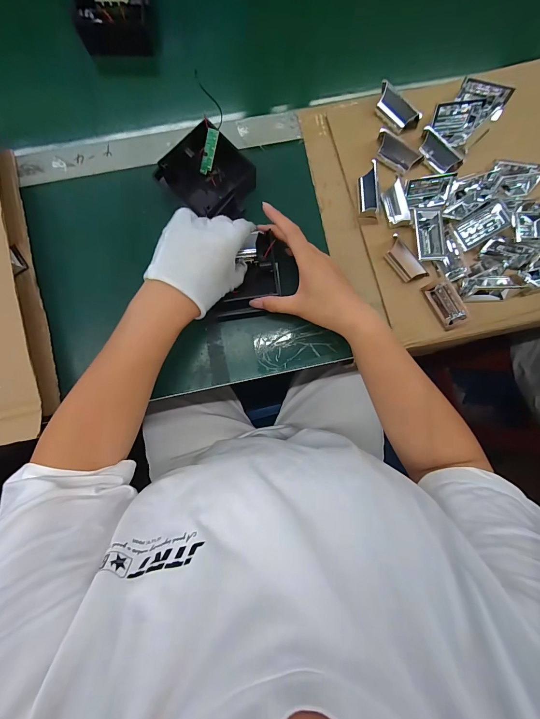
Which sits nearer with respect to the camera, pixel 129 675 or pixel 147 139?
pixel 129 675

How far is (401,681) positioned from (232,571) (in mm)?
109

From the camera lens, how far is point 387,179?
16.17 inches

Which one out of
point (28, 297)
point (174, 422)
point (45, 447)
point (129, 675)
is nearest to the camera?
point (129, 675)

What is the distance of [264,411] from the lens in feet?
3.04

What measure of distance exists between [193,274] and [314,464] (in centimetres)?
21.5

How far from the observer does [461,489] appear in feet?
1.00

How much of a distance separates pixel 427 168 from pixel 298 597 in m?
0.50

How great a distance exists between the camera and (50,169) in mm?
402

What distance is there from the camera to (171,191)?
0.41 meters

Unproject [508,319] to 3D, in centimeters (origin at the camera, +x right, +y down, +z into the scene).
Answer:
(31.9, -5.3, 42.2)

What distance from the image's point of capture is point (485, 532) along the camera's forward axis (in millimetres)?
252

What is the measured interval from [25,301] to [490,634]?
1.699 feet

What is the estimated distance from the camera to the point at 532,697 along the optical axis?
16.2cm

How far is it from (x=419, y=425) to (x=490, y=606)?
190 mm

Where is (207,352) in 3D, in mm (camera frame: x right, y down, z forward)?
(-79, -9, 399)

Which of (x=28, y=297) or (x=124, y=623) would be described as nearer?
(x=124, y=623)

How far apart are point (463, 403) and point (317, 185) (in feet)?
3.42

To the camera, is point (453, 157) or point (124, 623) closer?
point (124, 623)

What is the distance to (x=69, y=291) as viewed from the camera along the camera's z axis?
1.323 feet

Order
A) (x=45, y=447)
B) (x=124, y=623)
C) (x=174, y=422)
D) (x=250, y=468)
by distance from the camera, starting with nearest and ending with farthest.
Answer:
1. (x=124, y=623)
2. (x=250, y=468)
3. (x=45, y=447)
4. (x=174, y=422)

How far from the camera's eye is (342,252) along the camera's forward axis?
413mm

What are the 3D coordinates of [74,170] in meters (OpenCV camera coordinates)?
(-0.251, -0.244, 0.406)
